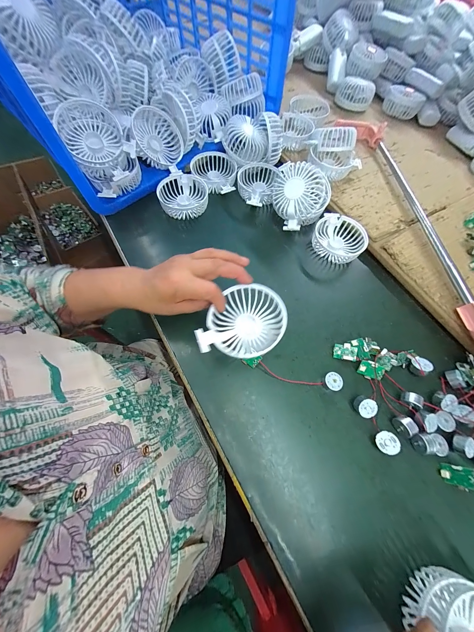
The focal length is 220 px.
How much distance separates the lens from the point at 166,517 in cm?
25.0

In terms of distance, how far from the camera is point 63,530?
164mm

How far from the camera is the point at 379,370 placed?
298 mm

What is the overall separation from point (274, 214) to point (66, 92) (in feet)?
1.231

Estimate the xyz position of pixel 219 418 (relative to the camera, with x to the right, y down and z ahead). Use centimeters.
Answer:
(-2.2, 13.0, 27.7)

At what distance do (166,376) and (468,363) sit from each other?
470 millimetres

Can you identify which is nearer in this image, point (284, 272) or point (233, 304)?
point (233, 304)

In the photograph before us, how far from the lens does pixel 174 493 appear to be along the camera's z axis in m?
0.277

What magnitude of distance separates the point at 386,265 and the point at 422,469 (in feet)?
0.973

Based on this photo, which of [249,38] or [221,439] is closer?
[221,439]

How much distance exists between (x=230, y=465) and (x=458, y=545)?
25.9cm

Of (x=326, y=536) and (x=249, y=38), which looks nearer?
(x=326, y=536)

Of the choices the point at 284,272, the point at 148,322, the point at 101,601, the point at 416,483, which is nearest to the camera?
the point at 101,601

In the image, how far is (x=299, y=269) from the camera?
39.9cm

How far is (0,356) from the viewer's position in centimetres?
18.9

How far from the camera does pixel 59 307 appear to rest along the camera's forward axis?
0.954 ft

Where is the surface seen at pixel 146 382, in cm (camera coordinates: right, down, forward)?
(-13.3, 9.7, 31.9)

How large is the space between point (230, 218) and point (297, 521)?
1.481ft

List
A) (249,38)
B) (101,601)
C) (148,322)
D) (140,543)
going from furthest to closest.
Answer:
(148,322) → (249,38) → (140,543) → (101,601)

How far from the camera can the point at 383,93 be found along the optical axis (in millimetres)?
550

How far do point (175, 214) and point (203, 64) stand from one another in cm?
32.0

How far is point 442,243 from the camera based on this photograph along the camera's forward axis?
39.0 centimetres

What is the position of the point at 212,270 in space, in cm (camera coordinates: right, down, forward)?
(-2.7, -5.0, 24.1)
